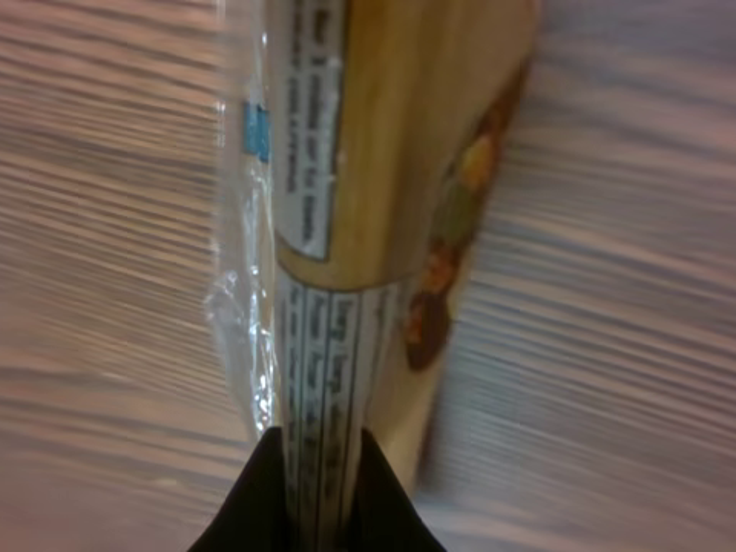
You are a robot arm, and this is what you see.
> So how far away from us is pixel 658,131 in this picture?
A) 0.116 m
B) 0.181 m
A
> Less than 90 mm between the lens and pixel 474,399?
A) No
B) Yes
A
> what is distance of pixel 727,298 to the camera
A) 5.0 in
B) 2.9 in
A
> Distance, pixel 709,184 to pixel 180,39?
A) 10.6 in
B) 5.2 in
B
